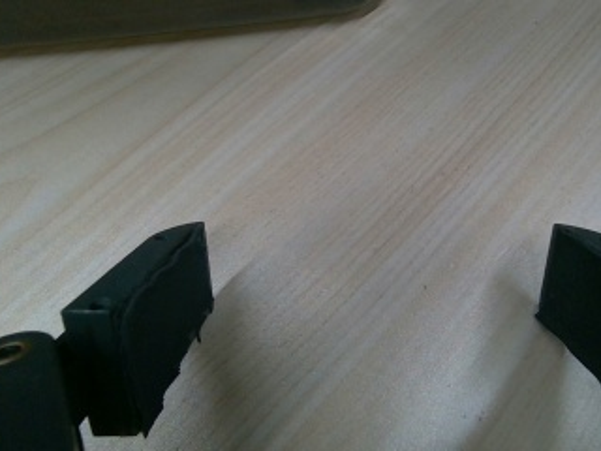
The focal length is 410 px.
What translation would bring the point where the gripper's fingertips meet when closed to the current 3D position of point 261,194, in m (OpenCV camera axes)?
(-0.031, -0.016, 0.008)

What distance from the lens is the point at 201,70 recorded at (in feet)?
0.477

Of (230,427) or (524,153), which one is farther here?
(524,153)

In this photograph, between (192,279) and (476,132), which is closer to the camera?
(192,279)

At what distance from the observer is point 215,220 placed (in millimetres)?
117

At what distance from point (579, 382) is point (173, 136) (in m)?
0.130

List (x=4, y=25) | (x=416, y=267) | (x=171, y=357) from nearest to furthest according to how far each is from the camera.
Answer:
1. (x=171, y=357)
2. (x=416, y=267)
3. (x=4, y=25)

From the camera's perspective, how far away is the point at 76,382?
64 mm

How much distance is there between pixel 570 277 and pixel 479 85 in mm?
80

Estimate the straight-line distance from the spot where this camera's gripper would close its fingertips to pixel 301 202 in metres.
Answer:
0.025

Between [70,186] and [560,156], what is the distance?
147 millimetres

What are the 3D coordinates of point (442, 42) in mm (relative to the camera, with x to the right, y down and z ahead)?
(51, -66, 142)

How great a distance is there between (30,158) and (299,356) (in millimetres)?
104

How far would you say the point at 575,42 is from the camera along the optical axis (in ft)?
0.449

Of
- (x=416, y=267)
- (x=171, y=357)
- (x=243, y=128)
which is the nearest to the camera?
(x=171, y=357)

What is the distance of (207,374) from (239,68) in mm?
101

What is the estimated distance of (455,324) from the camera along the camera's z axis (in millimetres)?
97

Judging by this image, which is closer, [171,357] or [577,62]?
[171,357]

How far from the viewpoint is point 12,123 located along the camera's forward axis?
0.141 m

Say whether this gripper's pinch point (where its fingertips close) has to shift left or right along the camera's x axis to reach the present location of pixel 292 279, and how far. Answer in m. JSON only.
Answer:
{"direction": "left", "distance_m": 0.023}

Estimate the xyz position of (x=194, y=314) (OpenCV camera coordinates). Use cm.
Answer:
(-2.1, 1.8, 8.5)

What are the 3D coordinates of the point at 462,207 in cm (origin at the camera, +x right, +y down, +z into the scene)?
(4.6, -0.5, 11.1)

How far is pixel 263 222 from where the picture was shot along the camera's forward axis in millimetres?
115

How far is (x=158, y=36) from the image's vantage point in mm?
155

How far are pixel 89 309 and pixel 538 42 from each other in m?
0.160

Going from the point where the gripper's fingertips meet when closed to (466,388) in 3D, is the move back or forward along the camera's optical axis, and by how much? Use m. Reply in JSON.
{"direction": "back", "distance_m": 0.022}

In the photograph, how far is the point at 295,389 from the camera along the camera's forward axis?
0.309 ft
